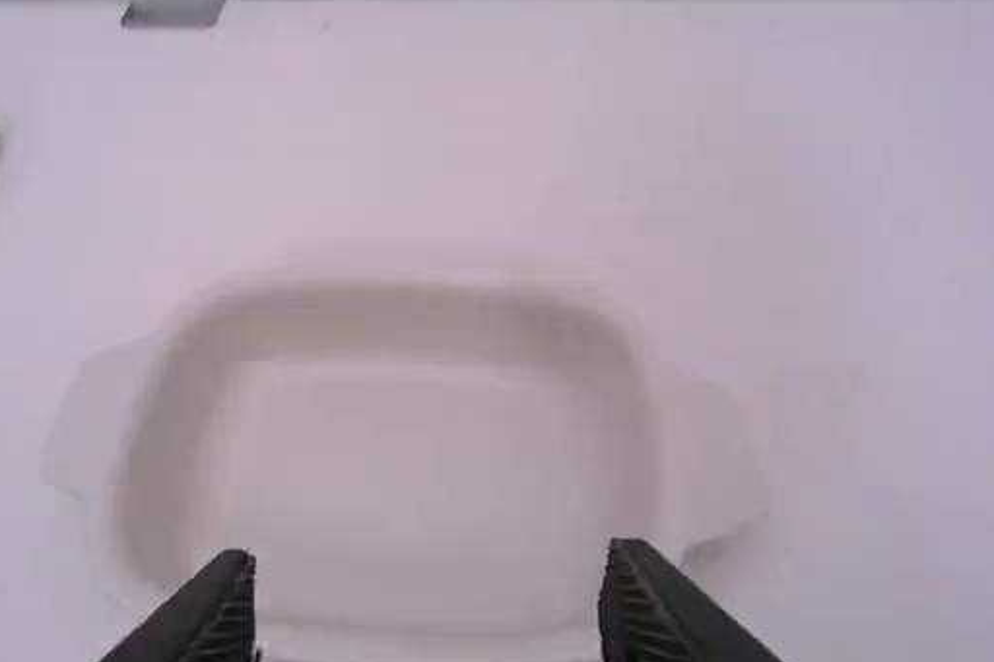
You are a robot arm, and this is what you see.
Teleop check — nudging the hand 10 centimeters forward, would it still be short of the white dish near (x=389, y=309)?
Yes.
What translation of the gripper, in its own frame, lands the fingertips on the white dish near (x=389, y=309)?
1.8 centimeters left / 6.4 centimeters down / 20.9 centimeters forward.
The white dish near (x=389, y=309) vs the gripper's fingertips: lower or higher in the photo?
Higher.
